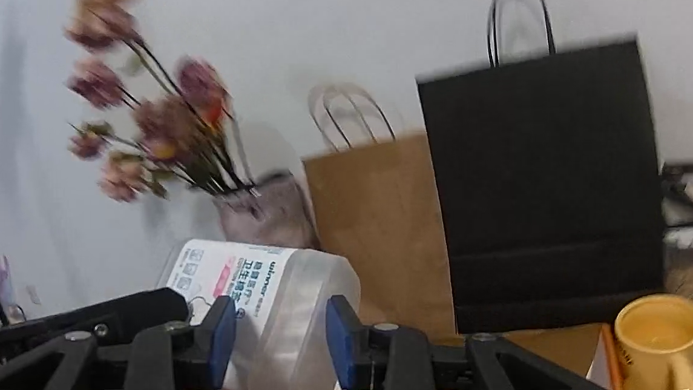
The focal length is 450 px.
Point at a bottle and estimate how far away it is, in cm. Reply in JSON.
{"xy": [280, 366], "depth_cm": 13.4}
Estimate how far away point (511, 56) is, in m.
0.473
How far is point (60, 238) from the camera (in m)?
1.254
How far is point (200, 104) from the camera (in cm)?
52.5
